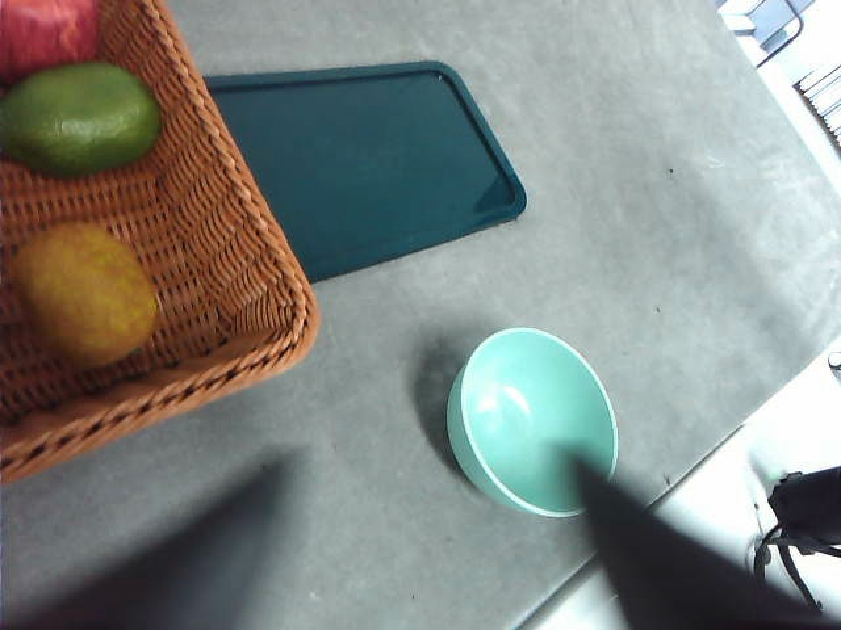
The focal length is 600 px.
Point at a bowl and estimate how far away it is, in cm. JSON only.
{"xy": [532, 420], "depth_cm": 42.8}
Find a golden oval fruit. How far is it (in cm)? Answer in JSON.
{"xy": [83, 290], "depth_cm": 27.7}
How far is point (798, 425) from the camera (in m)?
0.60
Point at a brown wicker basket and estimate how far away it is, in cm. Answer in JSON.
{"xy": [249, 248], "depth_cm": 32.9}
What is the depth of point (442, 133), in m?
0.52
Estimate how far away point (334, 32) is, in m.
0.51
